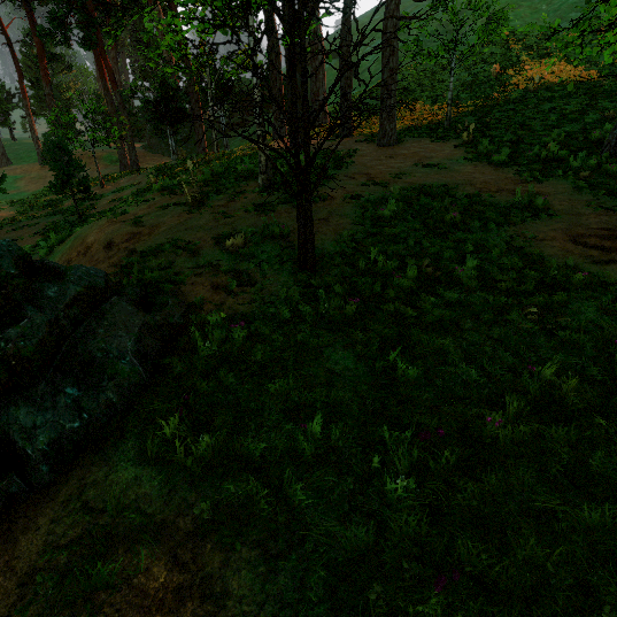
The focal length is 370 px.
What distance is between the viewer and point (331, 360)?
13.7ft

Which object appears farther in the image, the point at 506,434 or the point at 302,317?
the point at 302,317

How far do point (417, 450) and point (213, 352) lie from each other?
2.38m

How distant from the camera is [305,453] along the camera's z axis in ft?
10.5

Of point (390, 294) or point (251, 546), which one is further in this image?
point (390, 294)

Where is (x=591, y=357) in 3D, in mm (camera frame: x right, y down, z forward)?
(2921, 498, 3765)

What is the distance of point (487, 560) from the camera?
2.44m

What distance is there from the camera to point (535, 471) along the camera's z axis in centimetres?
283

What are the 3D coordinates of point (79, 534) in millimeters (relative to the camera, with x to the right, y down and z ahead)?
(-1677, 1651, 2821)

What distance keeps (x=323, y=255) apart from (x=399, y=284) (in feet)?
5.53

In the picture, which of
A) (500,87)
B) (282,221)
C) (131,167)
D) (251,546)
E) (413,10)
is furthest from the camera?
(413,10)

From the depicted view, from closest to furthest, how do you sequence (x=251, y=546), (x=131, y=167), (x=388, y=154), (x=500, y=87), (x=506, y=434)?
(x=251, y=546) < (x=506, y=434) < (x=388, y=154) < (x=500, y=87) < (x=131, y=167)

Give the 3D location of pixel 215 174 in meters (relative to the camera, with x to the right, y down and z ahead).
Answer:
(-3.26, -4.76, 12.78)

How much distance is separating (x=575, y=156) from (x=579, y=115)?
423 centimetres

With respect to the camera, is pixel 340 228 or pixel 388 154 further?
pixel 388 154

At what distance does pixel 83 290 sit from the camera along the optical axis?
4.26 m

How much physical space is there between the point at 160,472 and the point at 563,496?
308cm

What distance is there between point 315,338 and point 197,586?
2.56m

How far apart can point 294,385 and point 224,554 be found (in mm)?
1578

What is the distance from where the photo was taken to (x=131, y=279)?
6191 millimetres

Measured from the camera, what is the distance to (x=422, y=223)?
7.05 metres

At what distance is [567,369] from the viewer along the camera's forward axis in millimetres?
3494

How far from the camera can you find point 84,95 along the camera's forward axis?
218 feet
